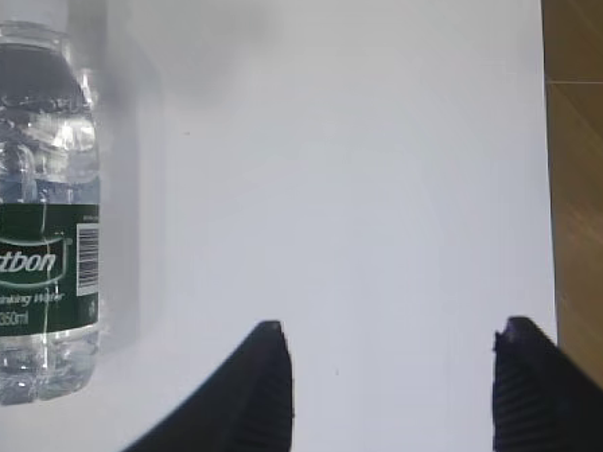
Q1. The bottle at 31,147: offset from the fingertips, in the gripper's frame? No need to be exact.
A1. 15cm to the left, 2cm down, 17cm forward

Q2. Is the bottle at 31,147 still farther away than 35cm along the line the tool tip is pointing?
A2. No

